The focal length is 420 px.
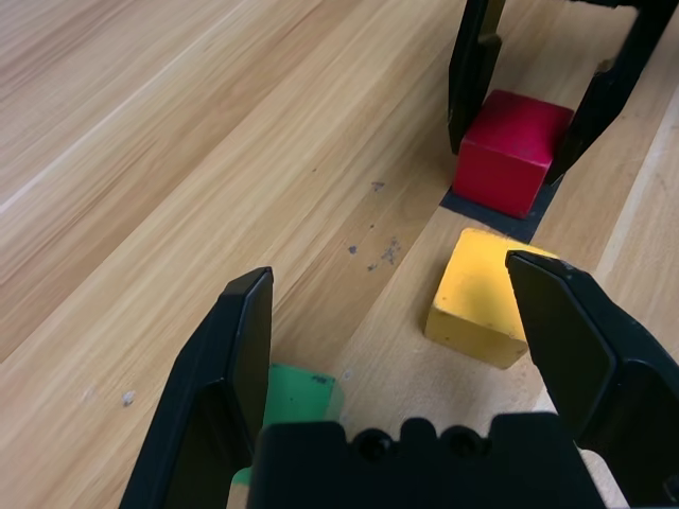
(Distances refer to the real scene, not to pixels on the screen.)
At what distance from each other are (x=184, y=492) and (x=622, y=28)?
351 mm

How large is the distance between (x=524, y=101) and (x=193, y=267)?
0.599 ft

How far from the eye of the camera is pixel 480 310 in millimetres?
152

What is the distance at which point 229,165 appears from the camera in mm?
248

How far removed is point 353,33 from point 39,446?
0.992ft

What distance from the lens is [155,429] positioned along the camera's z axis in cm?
6.8

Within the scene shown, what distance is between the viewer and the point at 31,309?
212 millimetres

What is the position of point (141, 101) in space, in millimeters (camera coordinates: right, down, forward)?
(-134, -104, 282)

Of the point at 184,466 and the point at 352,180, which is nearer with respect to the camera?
the point at 184,466

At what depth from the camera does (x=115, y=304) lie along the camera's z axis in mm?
210

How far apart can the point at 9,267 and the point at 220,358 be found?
0.213m

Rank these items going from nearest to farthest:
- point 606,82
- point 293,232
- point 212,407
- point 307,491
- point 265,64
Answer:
point 307,491
point 212,407
point 606,82
point 293,232
point 265,64

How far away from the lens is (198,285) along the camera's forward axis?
0.692 feet

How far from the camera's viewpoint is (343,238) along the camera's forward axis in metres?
0.217

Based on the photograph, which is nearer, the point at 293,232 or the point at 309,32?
the point at 293,232

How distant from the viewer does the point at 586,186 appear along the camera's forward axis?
21.9 centimetres

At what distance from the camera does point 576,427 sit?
8.7 cm

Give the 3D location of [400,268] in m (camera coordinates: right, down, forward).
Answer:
(0.030, 0.007, 0.206)

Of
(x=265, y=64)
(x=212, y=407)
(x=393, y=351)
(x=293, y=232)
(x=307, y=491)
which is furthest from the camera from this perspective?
(x=265, y=64)

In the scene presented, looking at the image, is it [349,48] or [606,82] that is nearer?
[606,82]

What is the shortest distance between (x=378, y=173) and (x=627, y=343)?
0.568 ft

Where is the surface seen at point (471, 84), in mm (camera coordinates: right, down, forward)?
(57, -73, 180)

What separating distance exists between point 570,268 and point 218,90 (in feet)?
0.831
